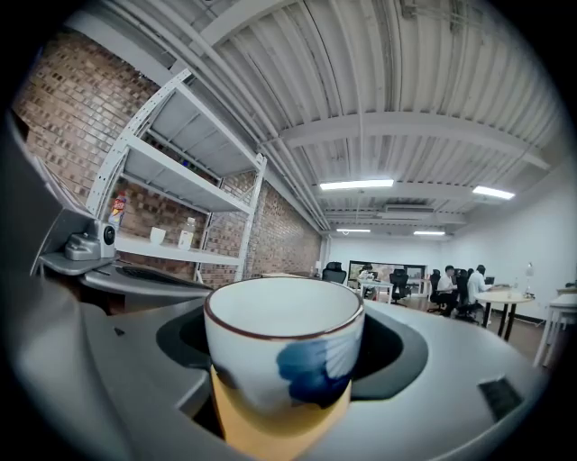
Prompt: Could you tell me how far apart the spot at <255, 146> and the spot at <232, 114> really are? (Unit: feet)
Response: roughly 1.9 feet

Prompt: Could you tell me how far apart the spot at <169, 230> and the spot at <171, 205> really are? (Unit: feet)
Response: roughly 0.7 feet

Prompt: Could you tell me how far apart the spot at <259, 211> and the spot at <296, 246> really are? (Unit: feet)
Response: roughly 5.3 feet

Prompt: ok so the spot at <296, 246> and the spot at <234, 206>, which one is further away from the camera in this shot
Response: the spot at <296, 246>

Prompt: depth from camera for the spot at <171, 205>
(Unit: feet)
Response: roughly 3.1 feet

